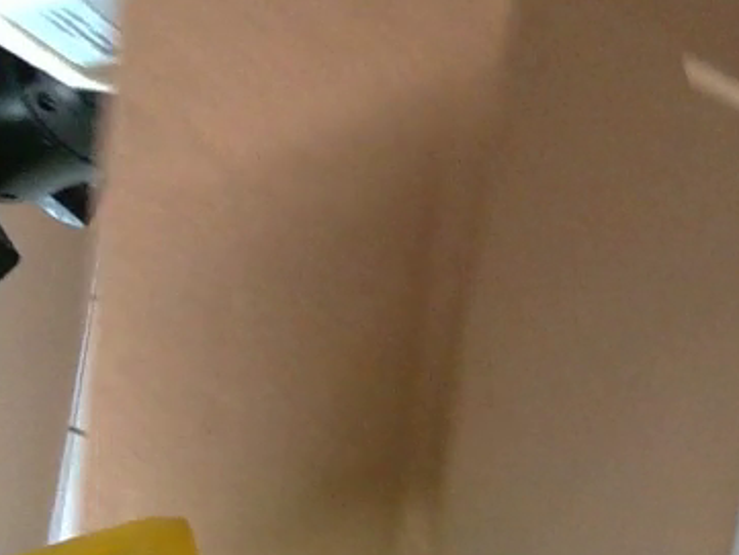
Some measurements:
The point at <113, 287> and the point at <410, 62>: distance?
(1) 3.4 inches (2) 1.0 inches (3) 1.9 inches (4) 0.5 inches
(3) 1.9 inches
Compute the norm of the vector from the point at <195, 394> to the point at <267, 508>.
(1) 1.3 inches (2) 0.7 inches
(2) 0.7 inches
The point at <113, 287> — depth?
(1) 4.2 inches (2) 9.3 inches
(1) 4.2 inches
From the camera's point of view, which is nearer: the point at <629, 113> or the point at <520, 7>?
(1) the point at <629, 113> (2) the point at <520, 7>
(2) the point at <520, 7>
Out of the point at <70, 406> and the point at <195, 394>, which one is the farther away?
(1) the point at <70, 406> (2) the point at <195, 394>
(1) the point at <70, 406>
